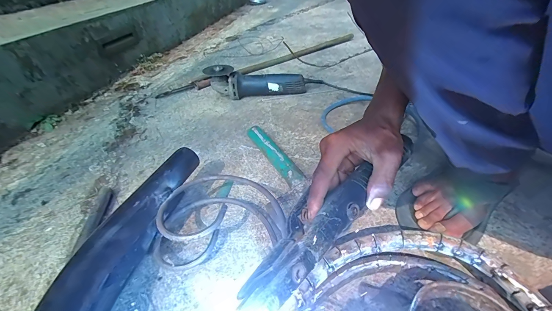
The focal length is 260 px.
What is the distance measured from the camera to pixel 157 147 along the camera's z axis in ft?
2.00

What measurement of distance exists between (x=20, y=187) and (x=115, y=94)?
0.43m

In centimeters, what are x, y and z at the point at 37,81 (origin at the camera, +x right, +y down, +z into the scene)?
(-64.6, -19.9, 71.0)

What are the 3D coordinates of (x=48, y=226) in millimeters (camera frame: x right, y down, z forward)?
(-390, 121, 450)

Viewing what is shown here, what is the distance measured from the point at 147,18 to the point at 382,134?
1181 mm

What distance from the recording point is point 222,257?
37.6 centimetres

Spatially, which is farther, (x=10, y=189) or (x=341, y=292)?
(x=10, y=189)

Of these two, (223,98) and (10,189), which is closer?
(10,189)

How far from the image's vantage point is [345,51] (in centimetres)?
108.0

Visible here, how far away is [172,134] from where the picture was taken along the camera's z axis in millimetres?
657

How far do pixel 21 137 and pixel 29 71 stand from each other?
0.575 ft

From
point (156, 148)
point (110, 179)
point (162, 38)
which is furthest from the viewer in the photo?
point (162, 38)

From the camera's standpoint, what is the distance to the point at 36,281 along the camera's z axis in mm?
371

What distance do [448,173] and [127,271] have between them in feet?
1.60

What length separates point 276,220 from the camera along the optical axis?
16.01 inches

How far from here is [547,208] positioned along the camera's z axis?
40.3cm

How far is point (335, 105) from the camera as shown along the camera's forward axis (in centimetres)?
69.9

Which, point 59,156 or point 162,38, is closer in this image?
point 59,156

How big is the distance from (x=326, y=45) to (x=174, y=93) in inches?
26.53

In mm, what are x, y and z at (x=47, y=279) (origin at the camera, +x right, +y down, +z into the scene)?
(-325, 175, 373)

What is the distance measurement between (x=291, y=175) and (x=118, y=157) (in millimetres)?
406

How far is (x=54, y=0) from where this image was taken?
1.18 metres

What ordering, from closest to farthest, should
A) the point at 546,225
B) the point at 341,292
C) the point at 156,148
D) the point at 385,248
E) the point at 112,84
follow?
the point at 385,248
the point at 341,292
the point at 546,225
the point at 156,148
the point at 112,84
